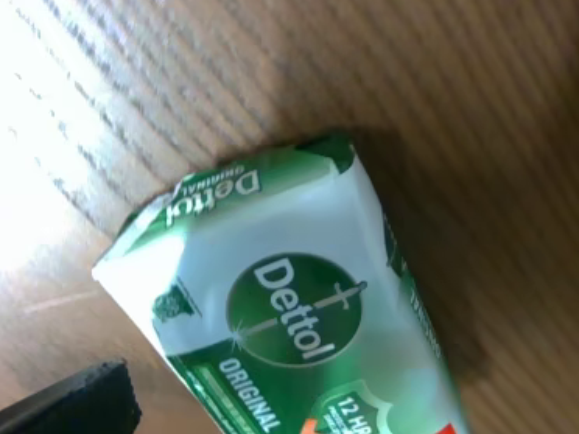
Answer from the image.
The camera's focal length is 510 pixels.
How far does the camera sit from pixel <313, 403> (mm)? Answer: 116 mm
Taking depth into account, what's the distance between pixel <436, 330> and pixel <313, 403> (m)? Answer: 0.046 m
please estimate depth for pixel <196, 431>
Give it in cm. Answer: 15.7 cm
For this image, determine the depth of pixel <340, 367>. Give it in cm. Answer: 11.1 cm
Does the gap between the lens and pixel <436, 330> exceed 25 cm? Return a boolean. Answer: false
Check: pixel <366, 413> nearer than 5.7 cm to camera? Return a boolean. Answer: false
